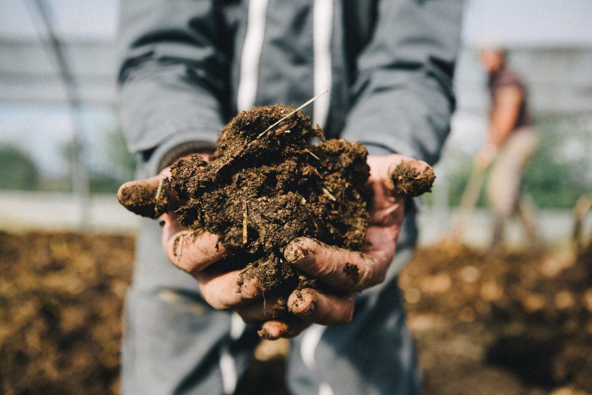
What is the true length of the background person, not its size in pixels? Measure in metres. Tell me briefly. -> Approximately 1.60 metres.
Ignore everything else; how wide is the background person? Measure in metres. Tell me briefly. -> Roughly 0.47 metres.
